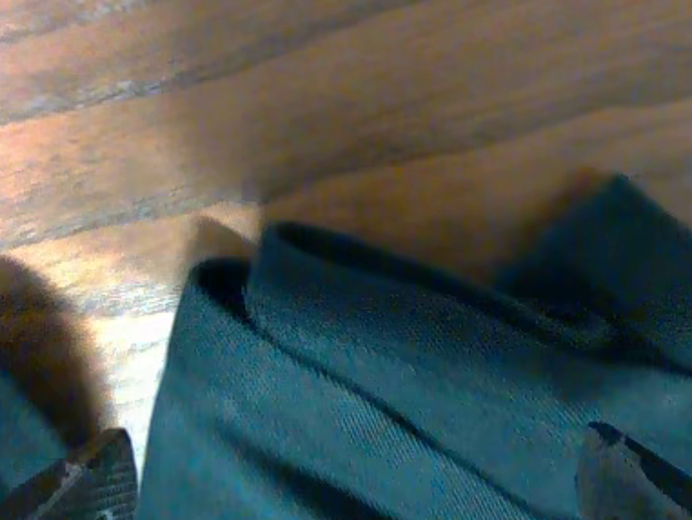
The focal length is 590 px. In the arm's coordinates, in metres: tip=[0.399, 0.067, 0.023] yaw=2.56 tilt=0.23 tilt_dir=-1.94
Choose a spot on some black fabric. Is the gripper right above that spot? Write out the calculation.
Black fabric: pixel (384, 391)
Spot straight below the gripper: (360, 392)
Gap right in the picture ≈ 0.004 m
Gap up in the picture ≈ 0.001 m
Picture right, in the arm's axes = (cos(yaw), sin(yaw)) = (cos(2.56), sin(2.56)) = (-0.836, 0.549)
Picture up, in the arm's axes = (-sin(yaw), cos(yaw)) = (-0.549, -0.836)
Move = gap right * picture right + gap up * picture up = 0.004 * (-0.836, 0.549) + 0.001 * (-0.549, -0.836) = (-0.004, 0.001) m
Goal = tip + move = (0.399, 0.067) + (-0.004, 0.001) = (0.395, 0.068) m
Length of the move = sqrt((-0.004)^2 + 0.001^2) = 0.004 m
Lined up (within 0.02 m)? 0.004 < 0.02, so yes
